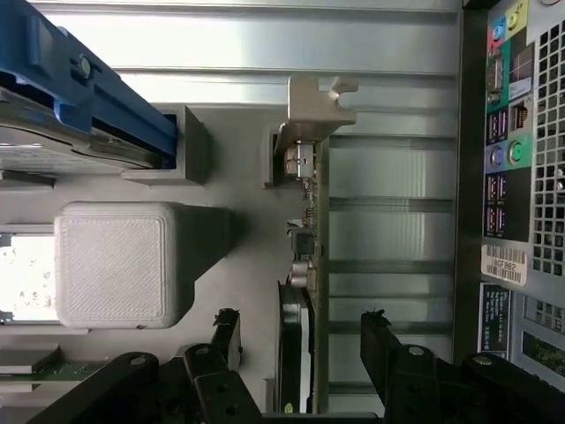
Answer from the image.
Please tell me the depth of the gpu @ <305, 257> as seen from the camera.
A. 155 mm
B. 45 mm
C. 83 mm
A. 155 mm
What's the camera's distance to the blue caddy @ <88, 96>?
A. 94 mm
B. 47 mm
A. 94 mm
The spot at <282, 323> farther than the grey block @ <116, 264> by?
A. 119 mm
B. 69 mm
B. 69 mm
